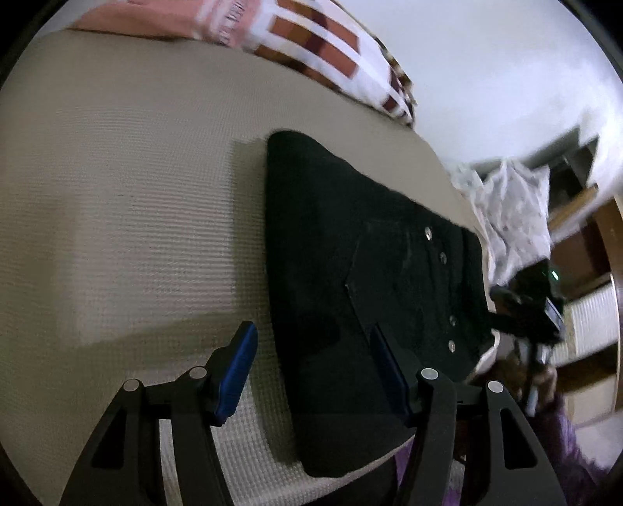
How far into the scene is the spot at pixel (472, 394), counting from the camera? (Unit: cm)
Its depth is about 6.2 cm.
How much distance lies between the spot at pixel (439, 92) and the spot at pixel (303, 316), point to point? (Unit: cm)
Somewhere around 78.5 cm.
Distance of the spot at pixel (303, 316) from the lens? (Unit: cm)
12.6 cm.
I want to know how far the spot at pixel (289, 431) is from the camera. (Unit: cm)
Estimated at 11.9 cm.
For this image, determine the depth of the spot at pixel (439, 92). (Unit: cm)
It's about 51.9 cm away.
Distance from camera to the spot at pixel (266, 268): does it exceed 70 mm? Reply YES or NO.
YES
